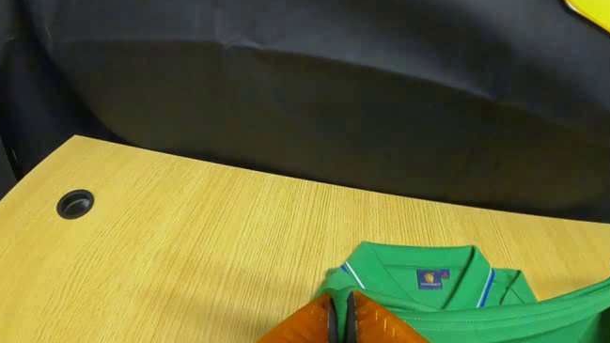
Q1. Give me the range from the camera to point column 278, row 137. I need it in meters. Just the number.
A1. 0.36

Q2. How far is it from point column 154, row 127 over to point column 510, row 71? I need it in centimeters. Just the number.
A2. 46

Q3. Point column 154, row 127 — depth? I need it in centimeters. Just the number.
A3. 39

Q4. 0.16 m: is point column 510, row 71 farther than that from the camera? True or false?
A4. true

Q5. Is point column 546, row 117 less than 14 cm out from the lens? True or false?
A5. false

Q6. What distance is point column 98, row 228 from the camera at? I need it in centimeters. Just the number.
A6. 27

